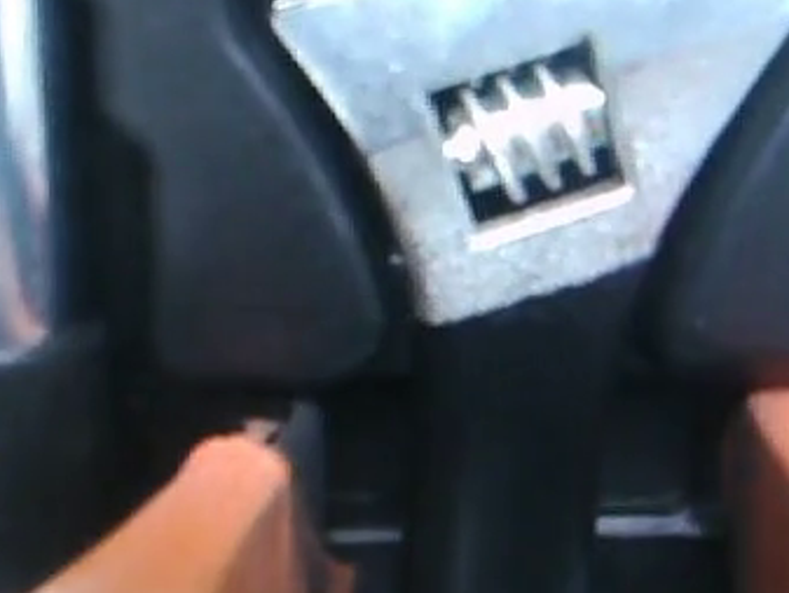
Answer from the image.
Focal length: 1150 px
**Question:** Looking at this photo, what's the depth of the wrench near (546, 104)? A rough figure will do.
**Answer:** 4 inches

